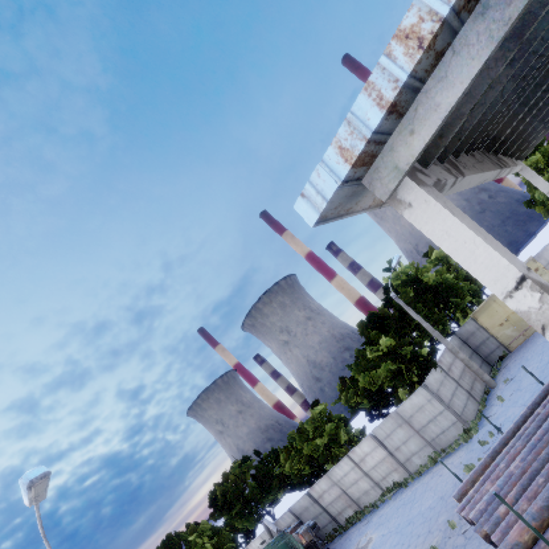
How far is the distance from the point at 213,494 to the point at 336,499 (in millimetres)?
15966

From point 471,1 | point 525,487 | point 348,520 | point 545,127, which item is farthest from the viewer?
point 348,520

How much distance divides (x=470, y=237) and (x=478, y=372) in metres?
25.1

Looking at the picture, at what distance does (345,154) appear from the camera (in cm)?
353

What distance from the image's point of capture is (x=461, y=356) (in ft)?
84.0

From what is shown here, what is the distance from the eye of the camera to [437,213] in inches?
150

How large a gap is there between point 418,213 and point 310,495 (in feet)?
104

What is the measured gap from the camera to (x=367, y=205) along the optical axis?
4641 millimetres

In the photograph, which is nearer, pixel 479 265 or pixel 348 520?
pixel 479 265

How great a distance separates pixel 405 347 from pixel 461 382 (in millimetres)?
4208

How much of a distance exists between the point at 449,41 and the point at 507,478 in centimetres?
722

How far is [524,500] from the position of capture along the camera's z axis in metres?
5.89

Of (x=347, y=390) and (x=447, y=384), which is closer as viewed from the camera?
(x=447, y=384)

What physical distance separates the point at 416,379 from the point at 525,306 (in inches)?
1011

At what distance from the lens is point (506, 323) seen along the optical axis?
91.0 ft

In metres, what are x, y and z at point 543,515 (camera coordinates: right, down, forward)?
(3.96, 3.54, 5.39)

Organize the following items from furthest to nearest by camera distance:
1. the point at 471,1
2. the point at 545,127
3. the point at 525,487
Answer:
the point at 545,127 → the point at 525,487 → the point at 471,1

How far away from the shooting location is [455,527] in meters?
14.7

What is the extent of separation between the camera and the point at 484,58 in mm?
3189

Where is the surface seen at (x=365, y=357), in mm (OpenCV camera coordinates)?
(6870, 6256, 30316)

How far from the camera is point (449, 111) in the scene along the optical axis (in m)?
3.41

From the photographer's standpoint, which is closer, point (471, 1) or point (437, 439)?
point (471, 1)

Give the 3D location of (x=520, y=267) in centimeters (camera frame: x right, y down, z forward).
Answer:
(223, -6, 361)
